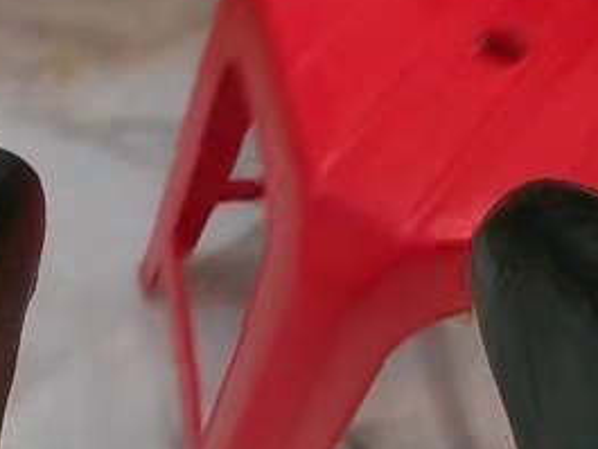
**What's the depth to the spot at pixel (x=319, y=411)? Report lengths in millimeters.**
546

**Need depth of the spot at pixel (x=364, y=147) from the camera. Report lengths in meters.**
0.483

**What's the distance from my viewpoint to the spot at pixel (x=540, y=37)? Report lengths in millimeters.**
564

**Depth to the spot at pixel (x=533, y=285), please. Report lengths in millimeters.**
93

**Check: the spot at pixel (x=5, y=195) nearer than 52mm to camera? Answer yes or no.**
No

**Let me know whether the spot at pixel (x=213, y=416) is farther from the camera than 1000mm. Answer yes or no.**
No

